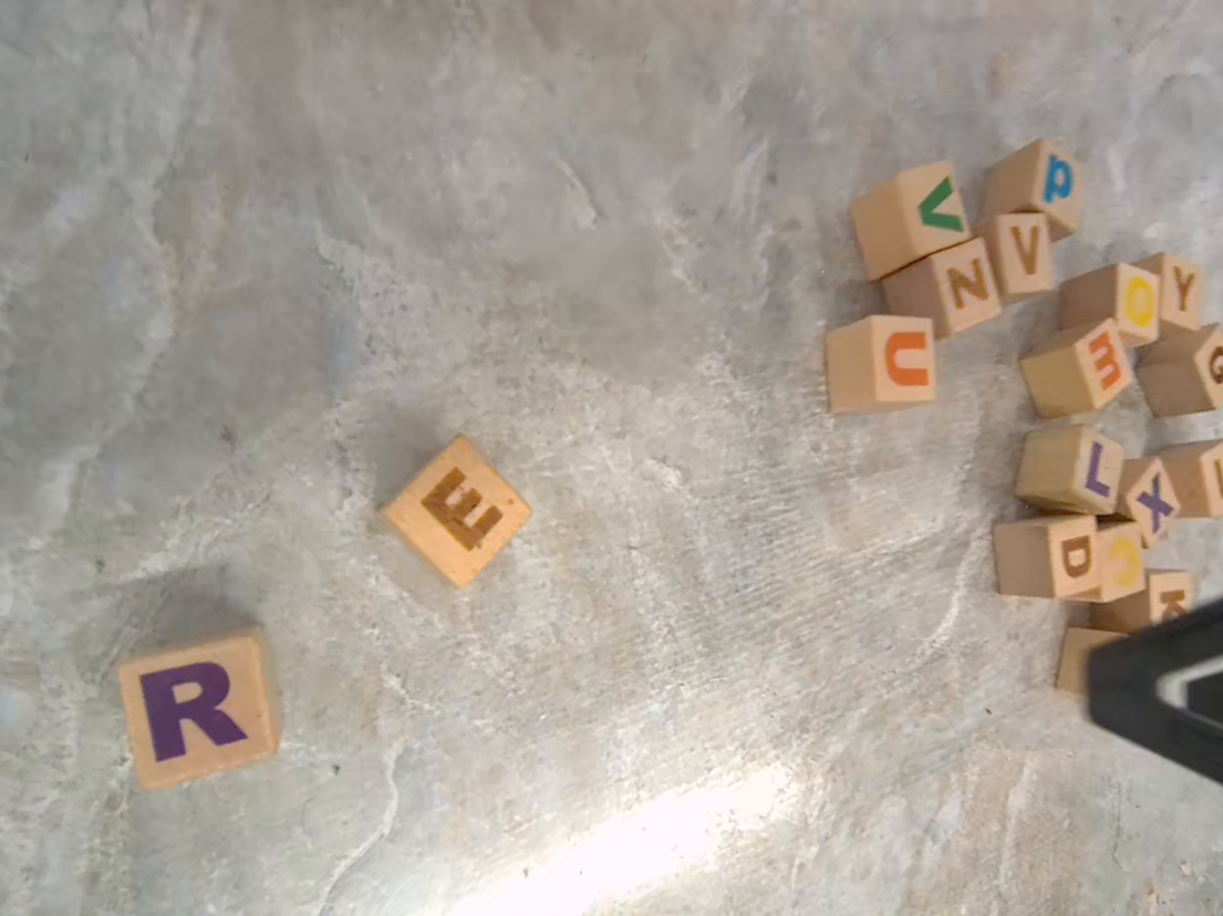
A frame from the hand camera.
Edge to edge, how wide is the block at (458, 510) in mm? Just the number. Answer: 29
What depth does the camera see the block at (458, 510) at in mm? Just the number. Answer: 206
